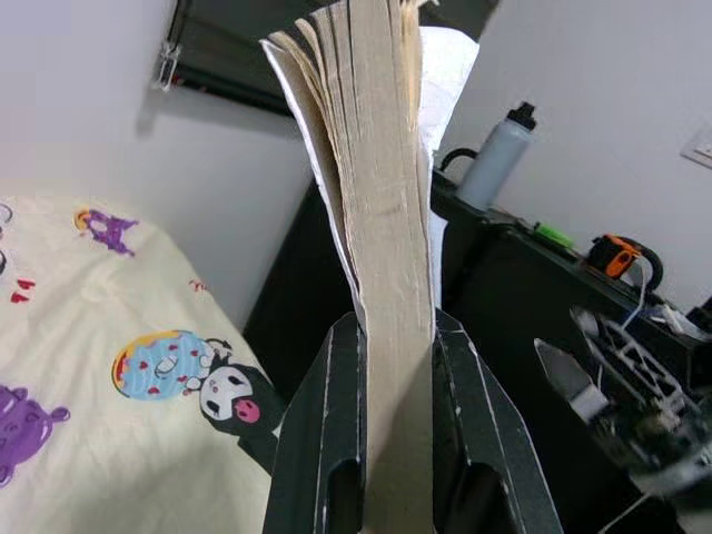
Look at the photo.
Question: Measure pixel (122,397) to pixel (424,292), straight line. Measure in inches. Leave out the unit.
Answer: 24.7

Question: Is pixel (174,126) nearer the camera than pixel (424,292) is?
Answer: No

Question: If you stretched a string from pixel (421,70) straight to pixel (21,265), how long would it be, in inches? Leave out the unit.
Answer: 31.9

